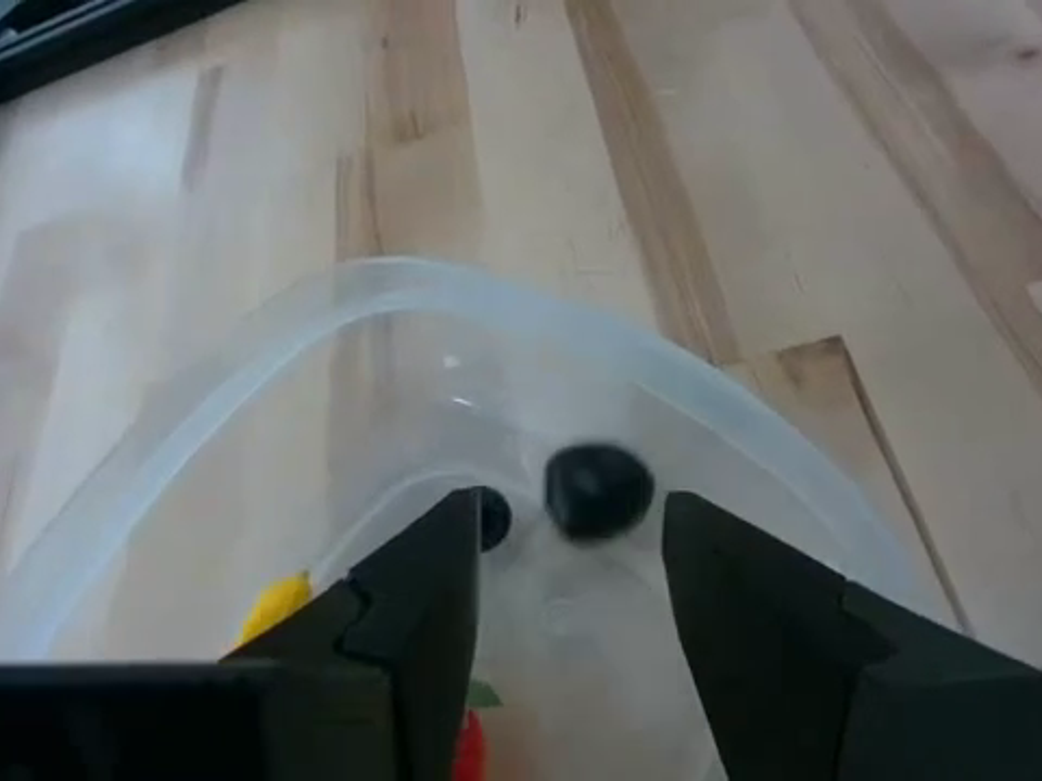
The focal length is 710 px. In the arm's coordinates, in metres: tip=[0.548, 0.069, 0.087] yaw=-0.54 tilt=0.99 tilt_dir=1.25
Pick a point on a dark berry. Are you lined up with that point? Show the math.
Dark berry: pixel (600, 489)
Where the gripper would land if lowered vertically: (643, 629)
Gap right in the image ≈ -0.003 m
Gap up in the image ≈ 0.027 m
Image right, in the arm's axes = (cos(yaw), sin(yaw)) = (cos(-0.54), sin(-0.54)) = (0.858, -0.514)
Image up, in the arm's axes = (-sin(yaw), cos(yaw)) = (0.514, 0.858)
Move = gap right × image right + gap up × image up = -0.003 × (0.858, -0.514) + 0.027 × (0.514, 0.858) = (0.011, 0.025) m
Goal = tip + move = (0.548, 0.069) + (0.011, 0.025) = (0.559, 0.094) m
Length of the move = √(0.011² + 0.025²) = 0.027 m
Lined up (within 0.02 m)? 0.027 ≥ 0.02, so no
